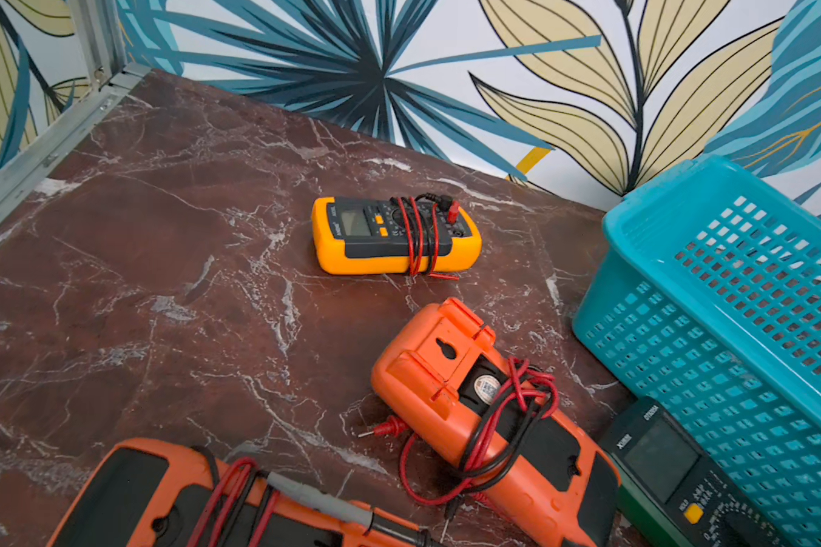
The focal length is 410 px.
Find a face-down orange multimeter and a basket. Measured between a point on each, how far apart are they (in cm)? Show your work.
Face-down orange multimeter: at (443, 382), depth ≈ 24.3 cm
Basket: at (743, 316), depth ≈ 43.2 cm
Difference across the image ≈ 35.9 cm
Depth difference = 43.2 − 24.3 = 18.9 cm
Distance = √(difference across the image² + depth difference²) = √(35.9² + 18.9²) = 40.6 cm
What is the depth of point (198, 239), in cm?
34.0
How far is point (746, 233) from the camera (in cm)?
41.4
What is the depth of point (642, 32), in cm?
40.7
